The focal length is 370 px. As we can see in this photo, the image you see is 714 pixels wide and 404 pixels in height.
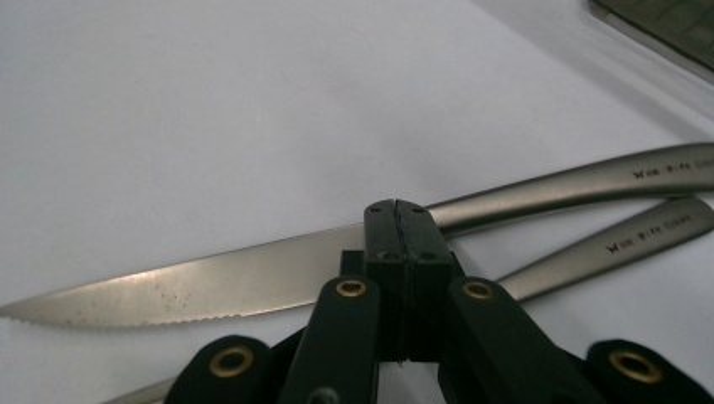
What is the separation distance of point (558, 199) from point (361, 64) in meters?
0.09

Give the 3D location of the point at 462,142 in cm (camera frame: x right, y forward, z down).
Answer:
(3.7, 12.8, -2.1)

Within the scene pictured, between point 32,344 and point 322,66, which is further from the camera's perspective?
point 322,66

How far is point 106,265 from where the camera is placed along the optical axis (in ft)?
0.38

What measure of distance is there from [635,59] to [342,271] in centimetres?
14.3

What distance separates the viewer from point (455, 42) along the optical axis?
0.490 ft

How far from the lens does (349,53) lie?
0.15 metres

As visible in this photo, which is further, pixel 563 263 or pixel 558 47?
pixel 558 47

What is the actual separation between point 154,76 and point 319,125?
0.08m

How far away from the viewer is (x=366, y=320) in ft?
0.20

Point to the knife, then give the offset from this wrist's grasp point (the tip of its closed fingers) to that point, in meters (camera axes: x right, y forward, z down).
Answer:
(209,285), offset (-0.054, -0.001, 0.017)

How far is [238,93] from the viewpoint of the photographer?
14.5 centimetres

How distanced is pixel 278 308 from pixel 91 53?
0.15m

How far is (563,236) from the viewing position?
0.11m

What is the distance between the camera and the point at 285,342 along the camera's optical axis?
66mm

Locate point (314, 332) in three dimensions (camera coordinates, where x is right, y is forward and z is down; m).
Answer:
(-0.007, 0.059, 0.021)

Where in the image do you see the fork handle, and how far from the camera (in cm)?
(622, 241), 10.5 cm

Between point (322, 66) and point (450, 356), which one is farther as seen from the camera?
point (322, 66)

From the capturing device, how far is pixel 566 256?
10.4cm
